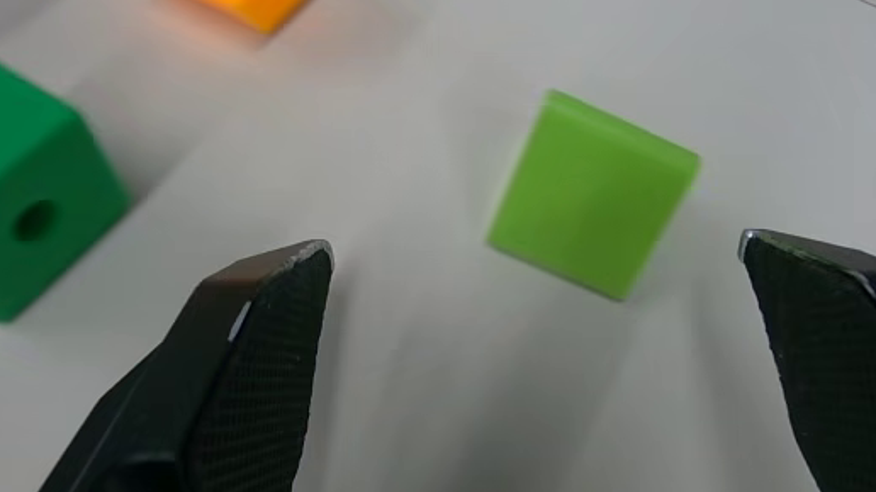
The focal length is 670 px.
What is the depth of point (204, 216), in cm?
11.7
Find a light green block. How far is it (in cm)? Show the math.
Location: (591, 194)
Endpoints: (516, 164), (663, 231)
Size in pixels = √((663 − 516)² + (231 − 164)²) = 162 px
Physical size ≈ 2.7 cm
Depth = focal length × physical size / size in pixels = 670 × 2.7 / 162 = 11.2 cm
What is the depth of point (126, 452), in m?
0.057
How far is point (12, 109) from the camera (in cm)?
9.2
